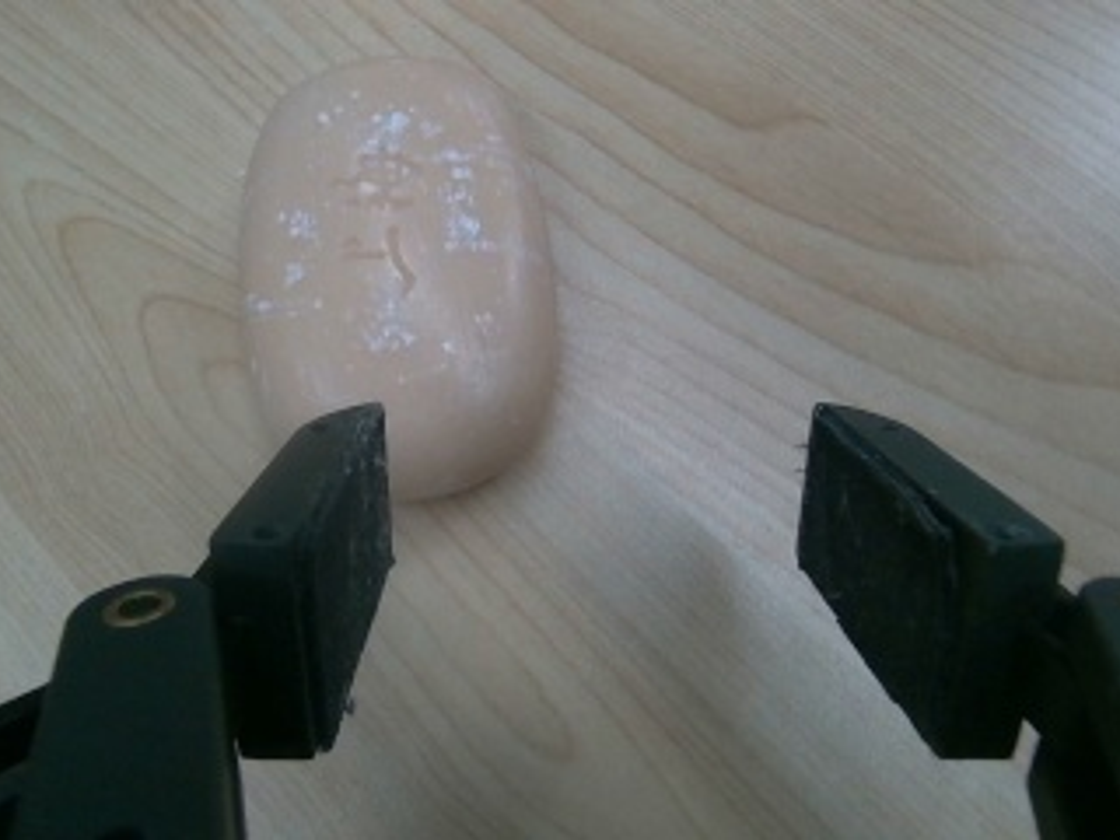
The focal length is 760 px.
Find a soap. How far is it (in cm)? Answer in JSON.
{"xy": [397, 278], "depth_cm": 12.9}
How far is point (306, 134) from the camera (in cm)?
14.0
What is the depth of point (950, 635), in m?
0.07
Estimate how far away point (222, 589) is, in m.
0.07
